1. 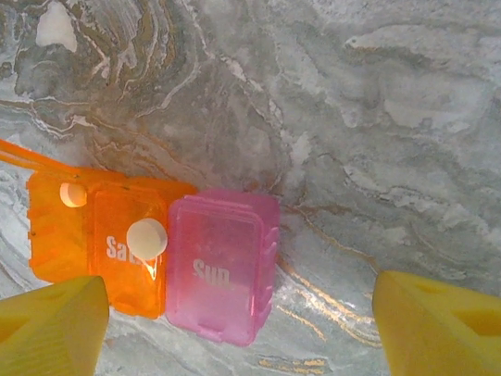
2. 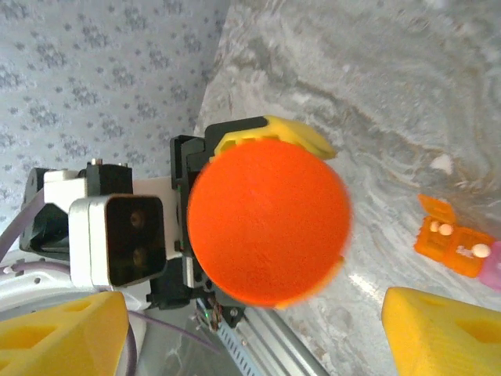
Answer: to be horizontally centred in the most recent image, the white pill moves left.
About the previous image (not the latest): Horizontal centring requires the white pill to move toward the right.
